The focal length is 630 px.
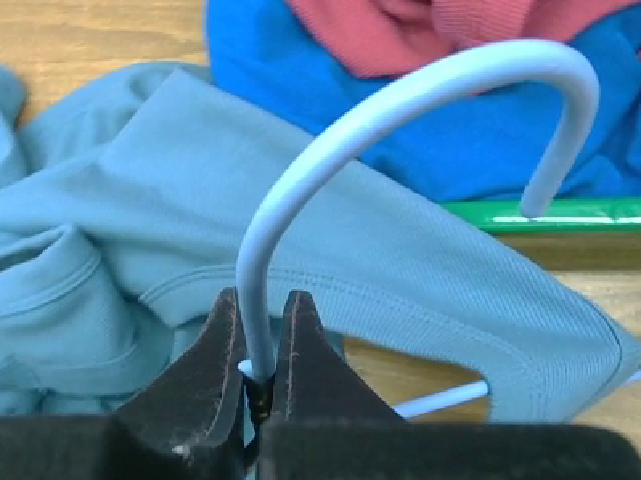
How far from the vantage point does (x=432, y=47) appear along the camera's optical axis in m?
0.257

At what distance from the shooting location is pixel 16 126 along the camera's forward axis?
1.123ft

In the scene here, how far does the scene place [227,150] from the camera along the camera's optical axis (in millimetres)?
244

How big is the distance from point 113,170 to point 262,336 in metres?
0.187

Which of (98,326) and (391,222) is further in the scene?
(98,326)

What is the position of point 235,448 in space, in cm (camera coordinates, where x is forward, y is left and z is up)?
(4.1, 0.6, -1.3)

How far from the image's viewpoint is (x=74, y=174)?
0.273 m

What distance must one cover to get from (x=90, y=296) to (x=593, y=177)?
0.208 metres

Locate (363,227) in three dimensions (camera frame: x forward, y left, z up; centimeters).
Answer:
(22.6, -1.5, 0.5)

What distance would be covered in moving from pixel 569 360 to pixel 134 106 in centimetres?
21.5

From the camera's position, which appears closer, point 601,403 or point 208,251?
point 208,251

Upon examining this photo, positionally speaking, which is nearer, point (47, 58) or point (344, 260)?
point (344, 260)

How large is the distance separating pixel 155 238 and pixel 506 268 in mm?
133

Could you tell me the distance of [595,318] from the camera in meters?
0.214

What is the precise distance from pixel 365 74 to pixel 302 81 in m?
0.028

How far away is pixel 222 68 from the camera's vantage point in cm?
25.3

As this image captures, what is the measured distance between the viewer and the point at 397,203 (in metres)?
0.221

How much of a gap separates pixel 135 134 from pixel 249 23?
0.218ft

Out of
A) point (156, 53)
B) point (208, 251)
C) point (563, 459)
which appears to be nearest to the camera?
point (563, 459)

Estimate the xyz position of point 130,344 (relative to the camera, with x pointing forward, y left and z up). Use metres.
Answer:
(0.263, 0.080, -0.044)

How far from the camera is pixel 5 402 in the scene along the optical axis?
290 millimetres

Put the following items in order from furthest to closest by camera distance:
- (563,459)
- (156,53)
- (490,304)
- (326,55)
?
(156,53), (326,55), (490,304), (563,459)

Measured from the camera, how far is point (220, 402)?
0.084 m
